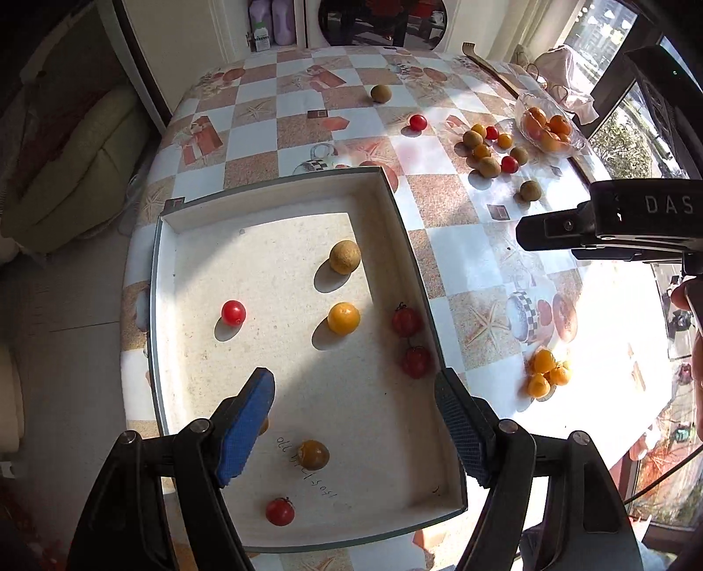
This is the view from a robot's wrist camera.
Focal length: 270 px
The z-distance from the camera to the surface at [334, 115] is 282 mm.
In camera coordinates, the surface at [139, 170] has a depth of 858 mm.
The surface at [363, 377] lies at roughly 198 mm from the camera.
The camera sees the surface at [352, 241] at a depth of 210 mm.
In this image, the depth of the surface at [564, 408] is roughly 196 mm.
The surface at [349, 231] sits 233 mm from the camera.
